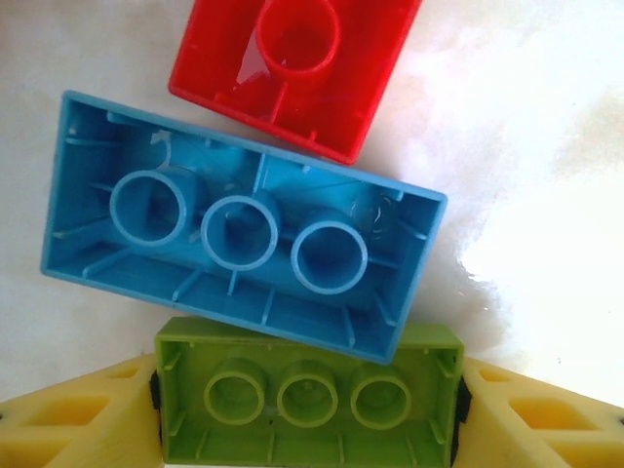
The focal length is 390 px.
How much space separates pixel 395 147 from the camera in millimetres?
84

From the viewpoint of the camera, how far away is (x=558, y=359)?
93mm

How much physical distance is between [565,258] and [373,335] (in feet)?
0.168

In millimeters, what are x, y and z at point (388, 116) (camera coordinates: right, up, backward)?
(18, 26, -82)

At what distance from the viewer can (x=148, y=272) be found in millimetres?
74

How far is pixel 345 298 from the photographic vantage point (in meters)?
0.081

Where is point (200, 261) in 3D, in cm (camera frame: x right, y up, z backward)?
(-2.2, -0.5, -8.0)

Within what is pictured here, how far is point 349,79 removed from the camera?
6.3cm

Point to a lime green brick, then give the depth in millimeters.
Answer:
[307,405], 85 millimeters

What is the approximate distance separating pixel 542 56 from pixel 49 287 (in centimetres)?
12.3

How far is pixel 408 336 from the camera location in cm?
8.1

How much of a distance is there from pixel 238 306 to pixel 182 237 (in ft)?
0.055

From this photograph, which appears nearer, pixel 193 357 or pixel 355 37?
pixel 355 37

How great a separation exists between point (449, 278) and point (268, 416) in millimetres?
52

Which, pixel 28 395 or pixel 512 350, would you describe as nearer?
pixel 28 395

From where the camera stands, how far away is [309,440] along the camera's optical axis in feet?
0.284

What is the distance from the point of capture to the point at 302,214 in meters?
0.080
